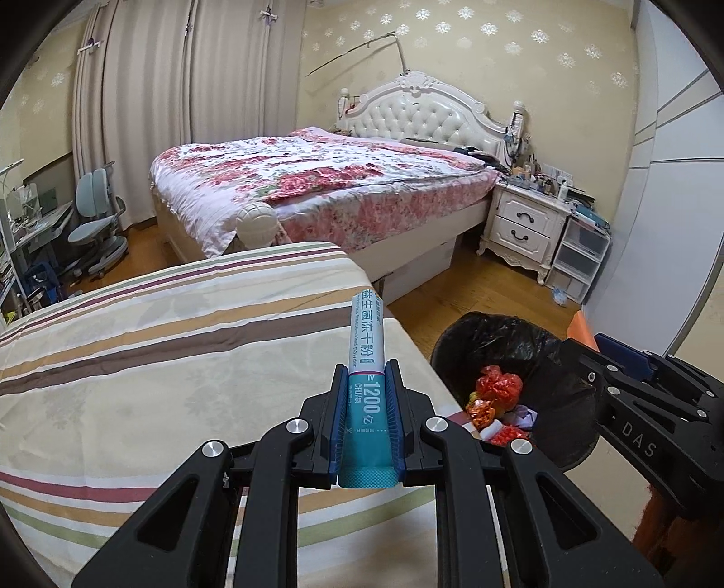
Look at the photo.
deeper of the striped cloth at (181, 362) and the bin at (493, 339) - the bin
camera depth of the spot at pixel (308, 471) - 2.4 in
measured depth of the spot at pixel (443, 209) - 46.8 in
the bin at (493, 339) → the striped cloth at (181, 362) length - 16.4 in
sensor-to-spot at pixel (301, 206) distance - 25.2 in
